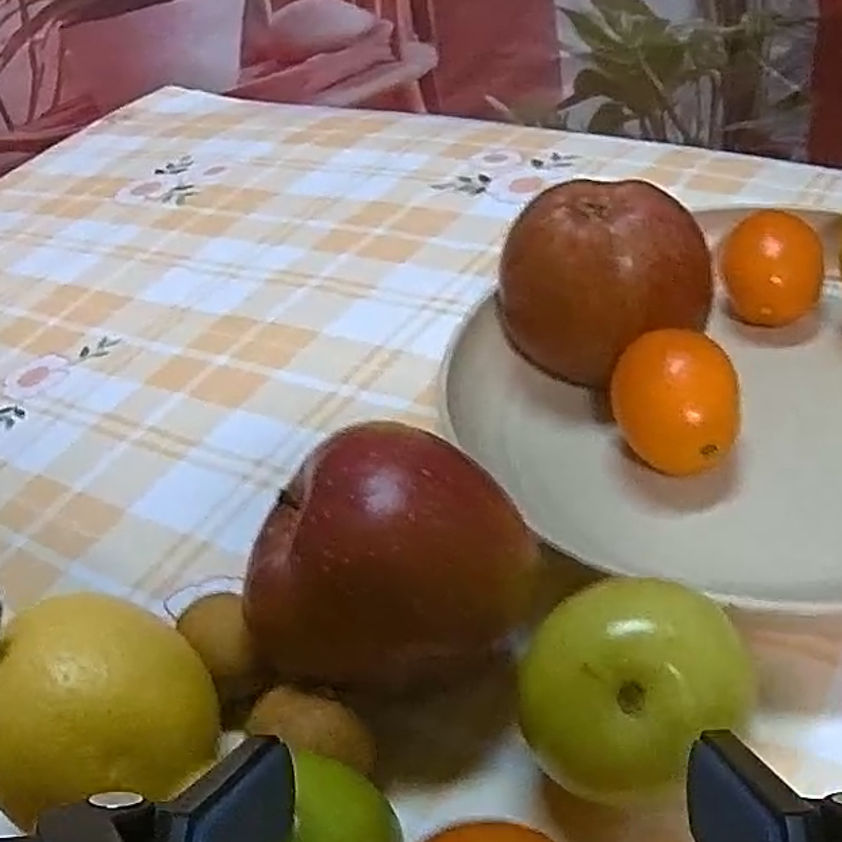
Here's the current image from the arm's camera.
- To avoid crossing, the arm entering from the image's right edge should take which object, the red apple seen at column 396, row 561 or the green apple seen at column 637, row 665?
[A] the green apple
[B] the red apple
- A
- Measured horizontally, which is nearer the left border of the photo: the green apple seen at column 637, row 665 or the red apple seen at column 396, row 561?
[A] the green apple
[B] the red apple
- B
